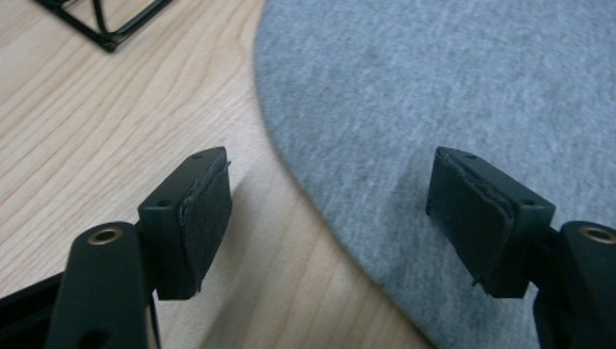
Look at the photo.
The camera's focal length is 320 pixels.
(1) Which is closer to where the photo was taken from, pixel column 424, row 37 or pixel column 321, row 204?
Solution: Pixel column 321, row 204.
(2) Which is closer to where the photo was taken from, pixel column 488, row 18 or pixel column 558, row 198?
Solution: Pixel column 558, row 198.
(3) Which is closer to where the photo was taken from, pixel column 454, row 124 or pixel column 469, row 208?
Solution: Pixel column 469, row 208.
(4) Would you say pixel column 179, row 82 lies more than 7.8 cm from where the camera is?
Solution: Yes.
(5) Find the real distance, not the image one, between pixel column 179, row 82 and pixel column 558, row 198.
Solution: 14.3 cm.
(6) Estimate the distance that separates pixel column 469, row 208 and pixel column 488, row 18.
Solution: 10.3 cm.
